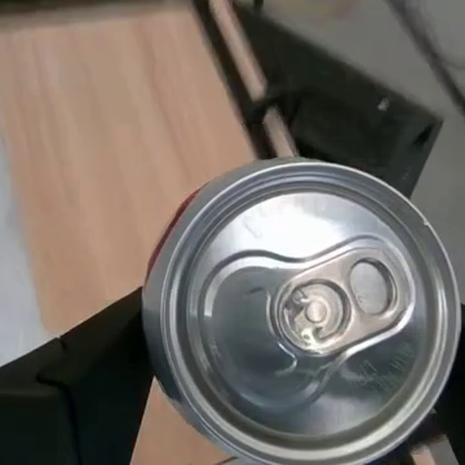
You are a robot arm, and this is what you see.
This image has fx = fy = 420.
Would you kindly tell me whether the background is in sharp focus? No, the background looks rather blurry.
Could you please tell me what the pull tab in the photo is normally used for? It is normally used to open the container so that the contents can be poured or drunk.
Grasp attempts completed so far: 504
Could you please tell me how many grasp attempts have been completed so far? 504 grasp attempts
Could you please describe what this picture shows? A silver-topped drink can is seen from above, close to the camera between dark gripper parts, with a light wood-coloured surface and some black equipment blurred behind it.
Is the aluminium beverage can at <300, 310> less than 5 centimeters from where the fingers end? yes
